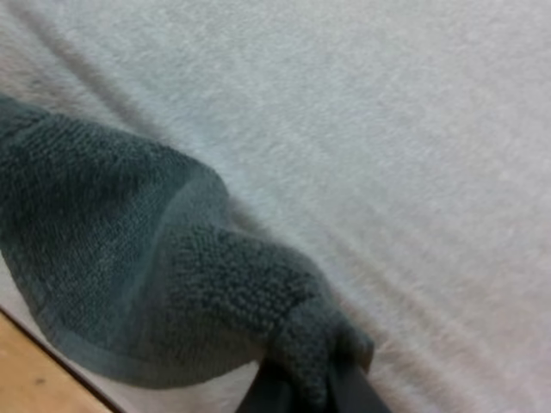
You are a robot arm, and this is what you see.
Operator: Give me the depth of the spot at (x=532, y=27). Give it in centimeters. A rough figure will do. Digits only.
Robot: 51
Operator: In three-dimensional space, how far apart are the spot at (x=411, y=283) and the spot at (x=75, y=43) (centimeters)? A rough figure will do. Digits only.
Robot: 35
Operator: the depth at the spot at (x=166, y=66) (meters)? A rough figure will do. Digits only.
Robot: 0.46
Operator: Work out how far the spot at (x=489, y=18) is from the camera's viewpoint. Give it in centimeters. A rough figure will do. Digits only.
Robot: 51
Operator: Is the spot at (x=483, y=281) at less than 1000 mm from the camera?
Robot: Yes.
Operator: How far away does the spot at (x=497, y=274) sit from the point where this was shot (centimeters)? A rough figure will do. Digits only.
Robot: 45
